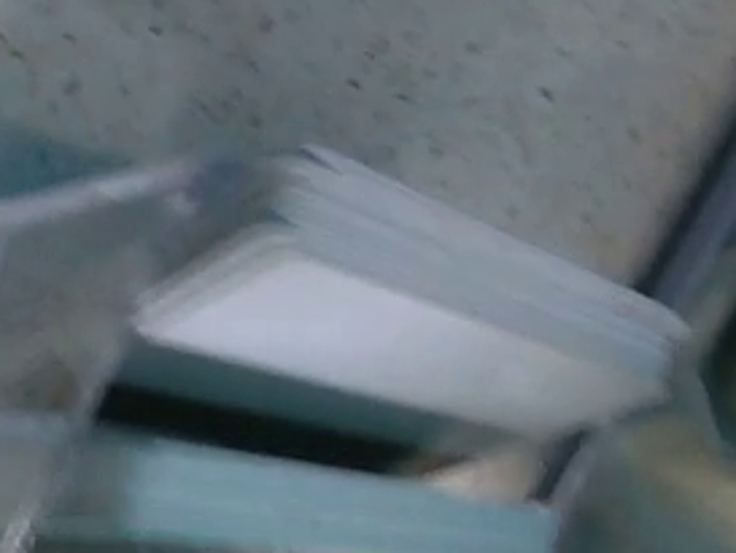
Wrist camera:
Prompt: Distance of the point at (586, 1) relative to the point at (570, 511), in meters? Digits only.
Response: 0.128

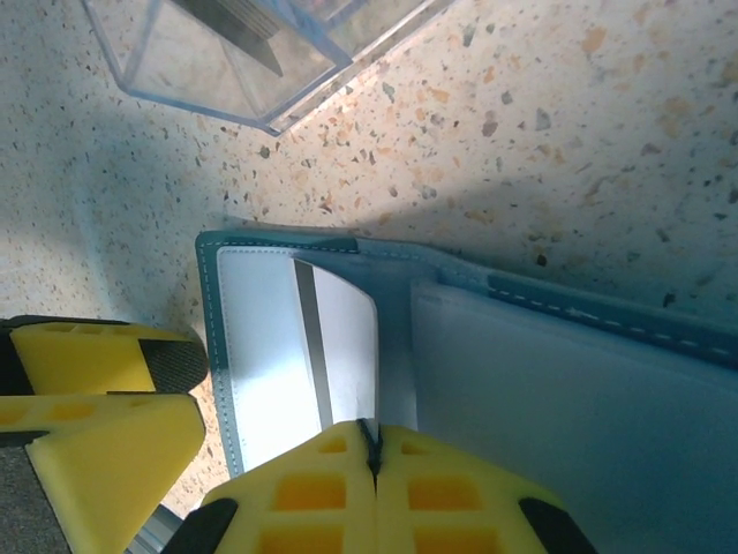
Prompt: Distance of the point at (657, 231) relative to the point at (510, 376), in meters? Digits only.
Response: 0.036

